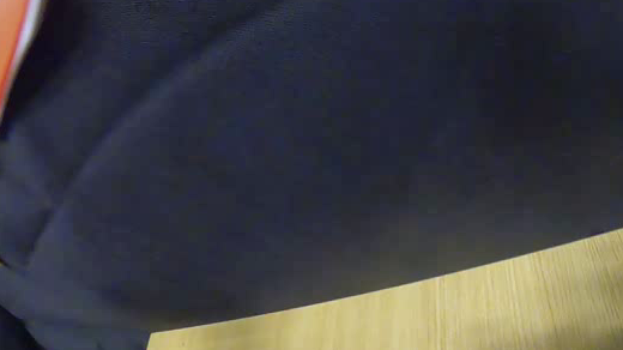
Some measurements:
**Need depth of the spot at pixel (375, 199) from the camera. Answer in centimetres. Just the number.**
22.6

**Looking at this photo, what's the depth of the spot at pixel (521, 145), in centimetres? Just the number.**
17.2

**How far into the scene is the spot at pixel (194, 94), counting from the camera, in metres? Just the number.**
0.165

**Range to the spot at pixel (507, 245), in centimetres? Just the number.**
27.6

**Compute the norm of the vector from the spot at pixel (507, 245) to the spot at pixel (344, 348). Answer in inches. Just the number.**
8.1

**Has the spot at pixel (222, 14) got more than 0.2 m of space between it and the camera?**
Nope

